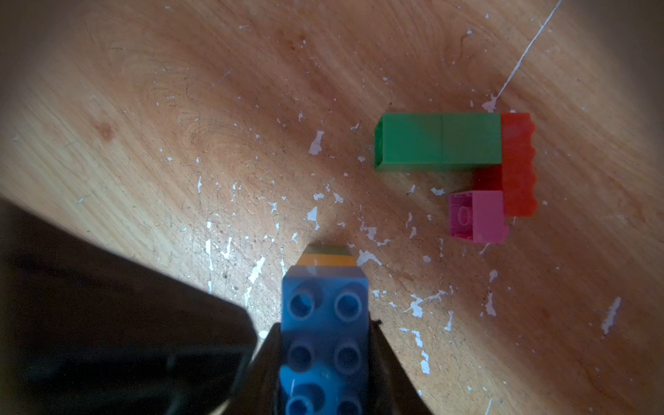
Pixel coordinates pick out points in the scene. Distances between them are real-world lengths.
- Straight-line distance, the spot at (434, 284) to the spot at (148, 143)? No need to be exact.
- 10 in
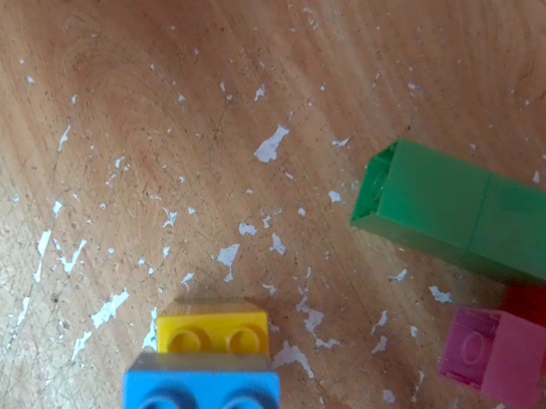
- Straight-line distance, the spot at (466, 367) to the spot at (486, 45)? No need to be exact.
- 6 in
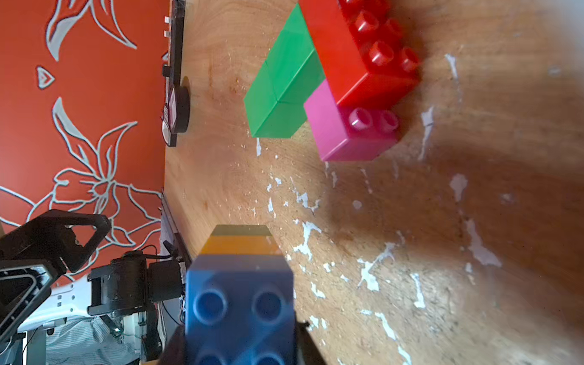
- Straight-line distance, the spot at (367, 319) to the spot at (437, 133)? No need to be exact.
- 4 in
